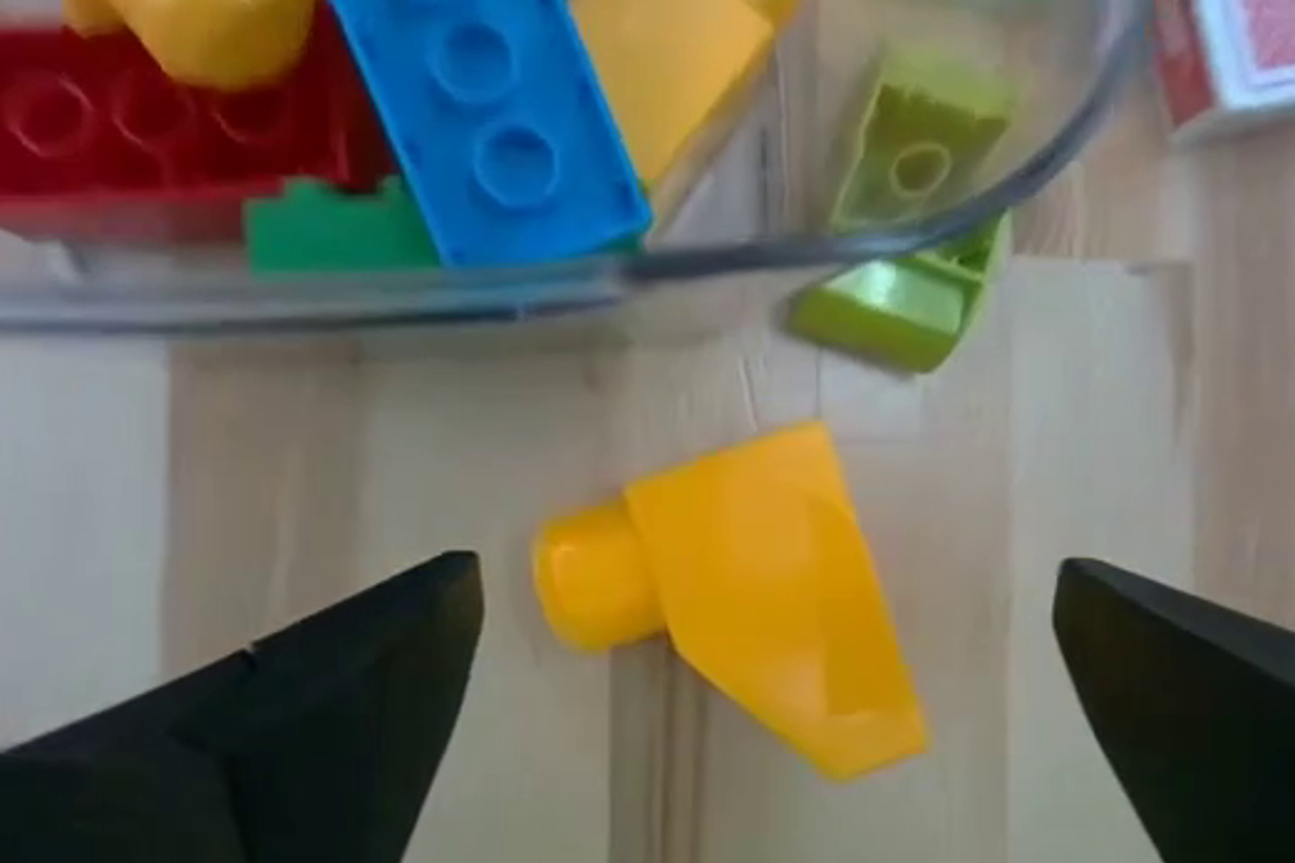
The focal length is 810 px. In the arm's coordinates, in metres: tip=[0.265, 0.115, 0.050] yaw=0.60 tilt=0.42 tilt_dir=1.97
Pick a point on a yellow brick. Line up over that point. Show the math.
Yellow brick: pixel (735, 598)
Spot straight below the gripper: (741, 568)
Error right in the image ≈ -0.001 m
Error up in the image ≈ -0.005 m
Image right, in the arm's axes = (cos(yaw), sin(yaw)) = (cos(0.60), sin(0.60)) = (0.825, 0.565)
Image up, in the arm's axes = (-sin(yaw), cos(yaw)) = (-0.565, 0.825)
Move = error right * image right + error up * image up = -0.001 * (0.825, 0.565) + (-0.005) * (-0.565, 0.825) = (0.002, -0.005) m
Target = tip + move = (0.265, 0.115) + (0.002, -0.005) = (0.267, 0.110) m
Length of the move = sqrt(0.002^2 + (-0.005)^2) = 0.005 m
Lined up before moving (within 0.02 m)? 0.005 < 0.02, so yes
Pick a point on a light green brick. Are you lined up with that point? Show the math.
Light green brick: pixel (911, 189)
Spot straight below the gripper: (741, 568)
Error right in the image ≈ 0.035 m
Error up in the image ≈ 0.072 m
Image right, in the arm's axes = (cos(yaw), sin(yaw)) = (cos(0.60), sin(0.60)) = (0.825, 0.565)
Image up, in the arm's axes = (-sin(yaw), cos(yaw)) = (-0.565, 0.825)
Move = error right * image right + error up * image up = 0.035 * (0.825, 0.565) + 0.072 * (-0.565, 0.825) = (-0.012, 0.079) m
Target = tip + move = (0.265, 0.115) + (-0.012, 0.079) = (0.253, 0.194) m
Length of the move = sqrt((-0.012)^2 + 0.079^2) = 0.080 m
Lined up (within 0.02 m)? 0.080 >= 0.02, so no
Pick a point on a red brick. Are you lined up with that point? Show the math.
Red brick: pixel (115, 137)
Spot straight below the gripper: (741, 568)
Error right in the image ≈ -0.109 m
Error up in the image ≈ 0.073 m
Image right, in the arm's axes = (cos(yaw), sin(yaw)) = (cos(0.60), sin(0.60)) = (0.825, 0.565)
Image up, in the arm's axes = (-sin(yaw), cos(yaw)) = (-0.565, 0.825)
Move = error right * image right + error up * image up = -0.109 * (0.825, 0.565) + 0.073 * (-0.565, 0.825) = (-0.131, -0.001) m
Target = tip + move = (0.265, 0.115) + (-0.131, -0.001) = (0.134, 0.114) m
Length of the move = sqrt((-0.131)^2 + (-0.001)^2) = 0.131 m
Lined up (within 0.02 m)? 0.131 >= 0.02, so no
